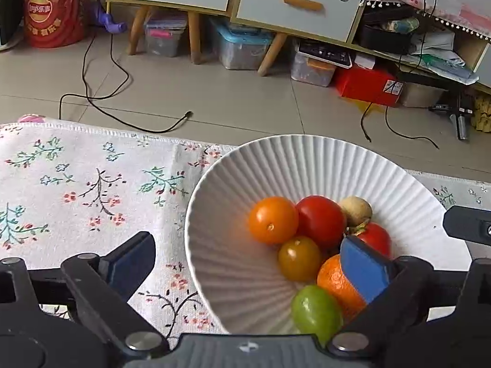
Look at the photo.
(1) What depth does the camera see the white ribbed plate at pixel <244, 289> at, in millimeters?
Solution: ~181 mm
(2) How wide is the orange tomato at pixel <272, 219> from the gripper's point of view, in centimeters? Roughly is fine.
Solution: ~3 cm
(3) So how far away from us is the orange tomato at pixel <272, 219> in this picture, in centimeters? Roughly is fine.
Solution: ~20 cm
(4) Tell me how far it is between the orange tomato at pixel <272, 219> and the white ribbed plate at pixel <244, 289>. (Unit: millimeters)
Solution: ~44 mm
